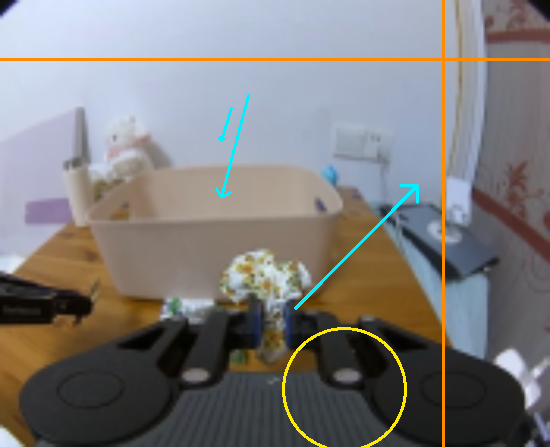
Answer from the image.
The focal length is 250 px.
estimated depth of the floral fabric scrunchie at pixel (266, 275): 139 millimetres.
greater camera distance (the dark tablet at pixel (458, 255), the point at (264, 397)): The dark tablet at pixel (458, 255).
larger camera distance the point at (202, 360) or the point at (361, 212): The point at (361, 212).
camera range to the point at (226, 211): 430 millimetres.
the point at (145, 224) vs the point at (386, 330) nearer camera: The point at (386, 330).
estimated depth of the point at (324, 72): 546 millimetres.
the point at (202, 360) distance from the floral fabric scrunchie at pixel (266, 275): 78 millimetres.
